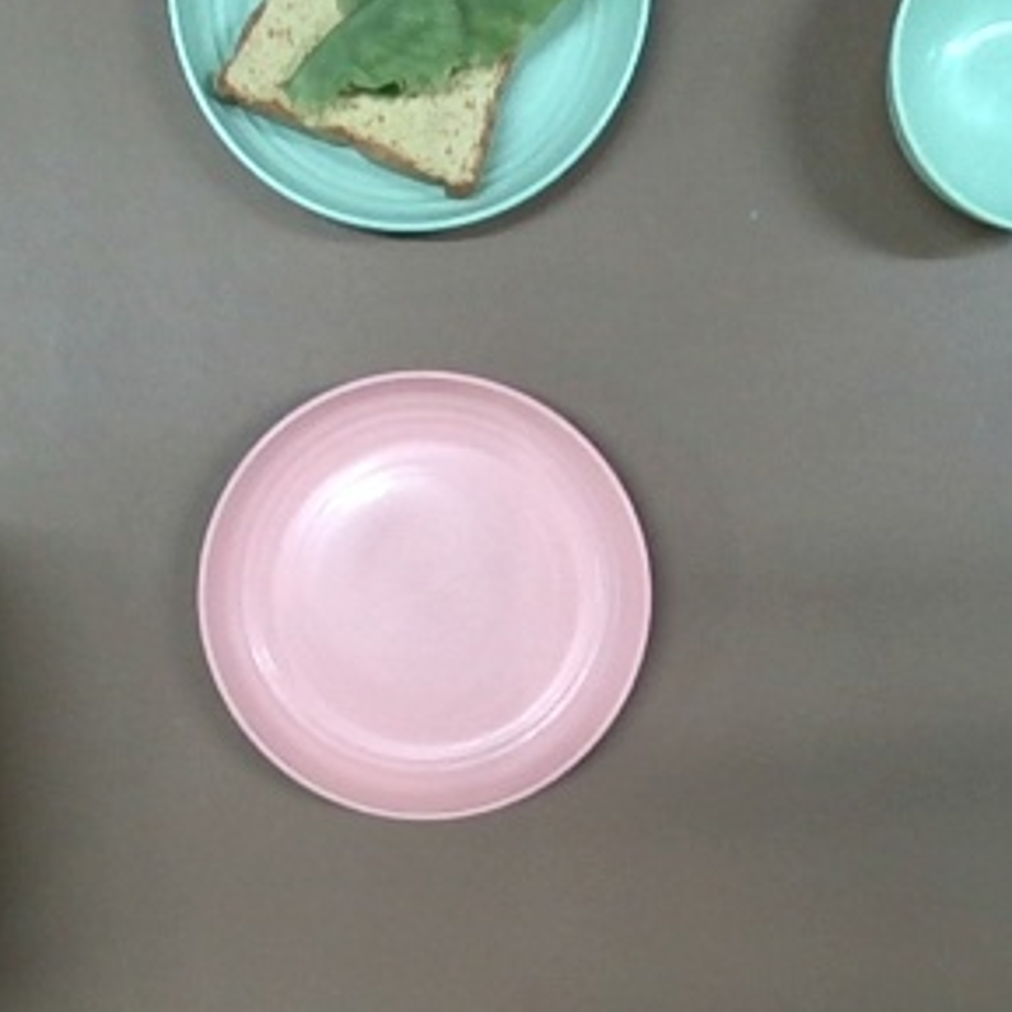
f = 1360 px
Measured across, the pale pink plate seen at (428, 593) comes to 20.2 centimetres.
